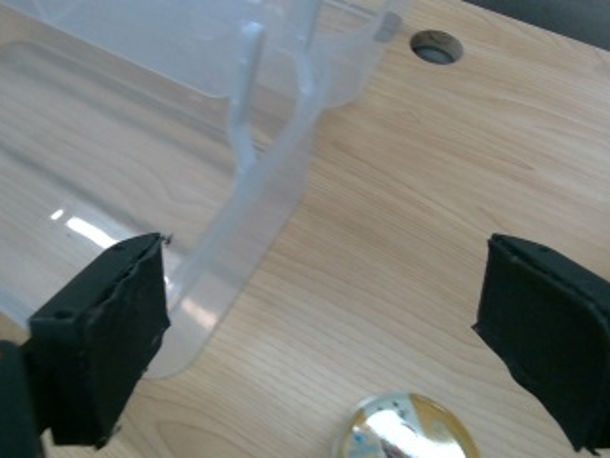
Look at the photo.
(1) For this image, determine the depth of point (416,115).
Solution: ~13.5 in
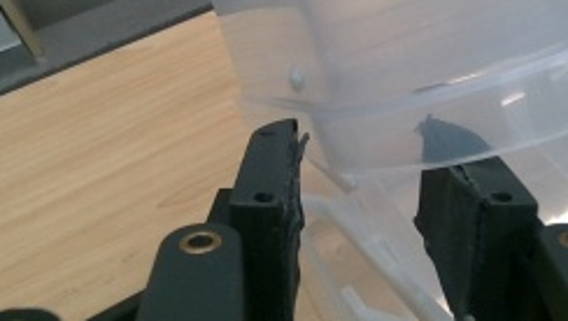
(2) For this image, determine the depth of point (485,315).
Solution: ~3.1 in
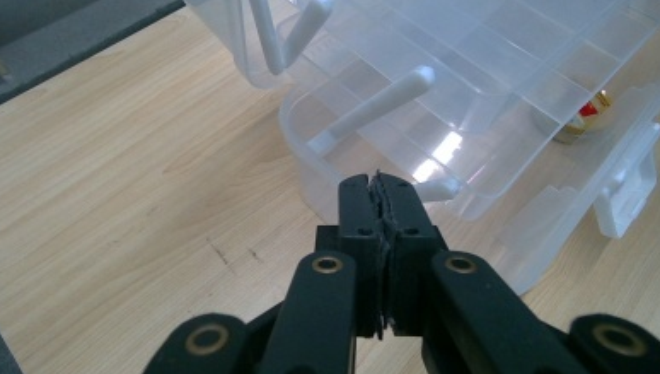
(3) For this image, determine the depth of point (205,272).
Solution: ~11.6 in
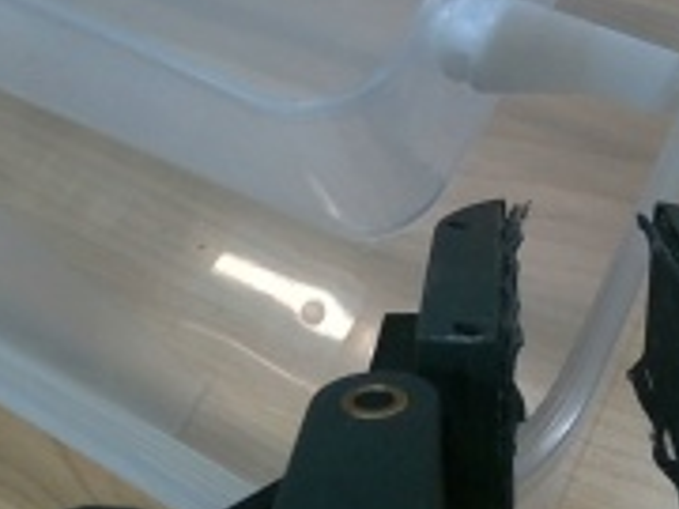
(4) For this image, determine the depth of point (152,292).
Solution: ~9.7 in
